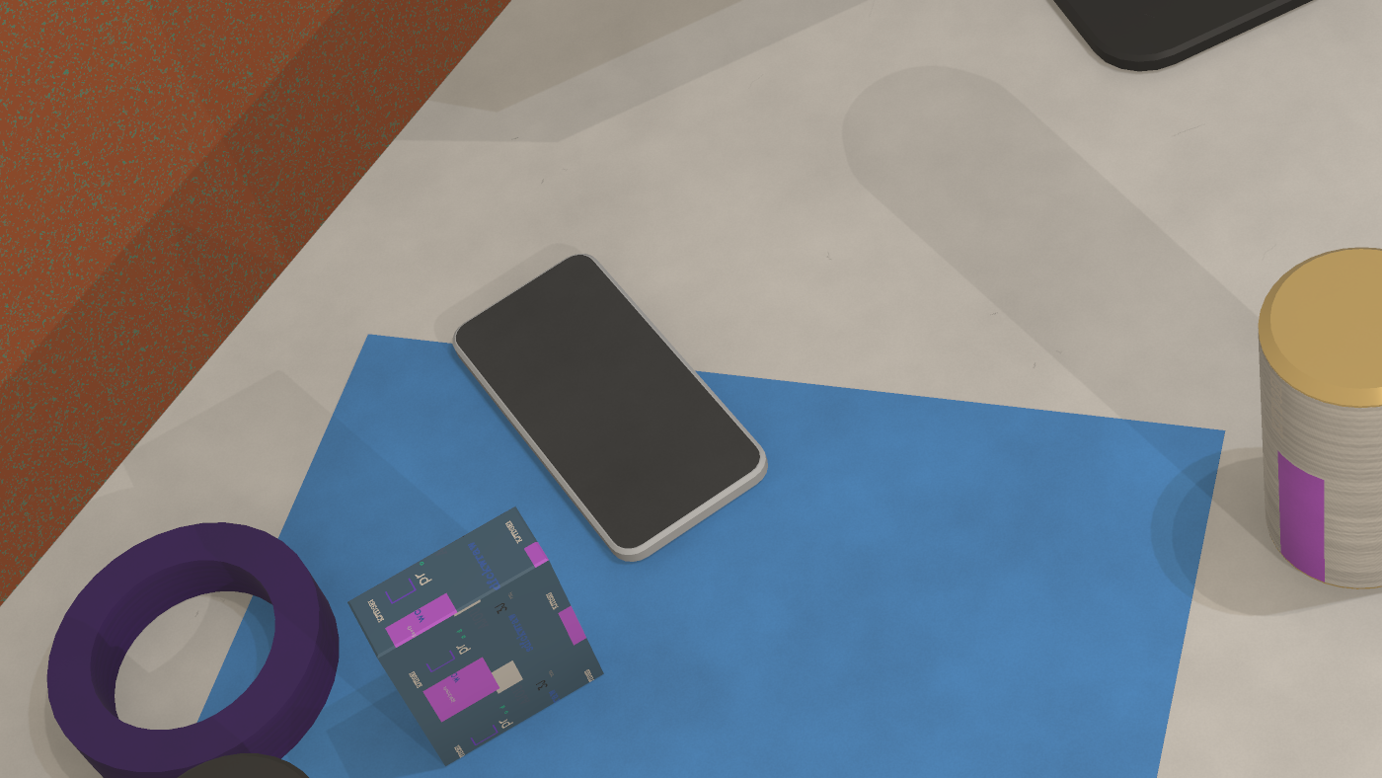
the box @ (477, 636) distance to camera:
86cm.
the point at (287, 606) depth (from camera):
93cm.
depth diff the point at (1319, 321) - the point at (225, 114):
-43cm.
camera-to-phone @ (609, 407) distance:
98cm.
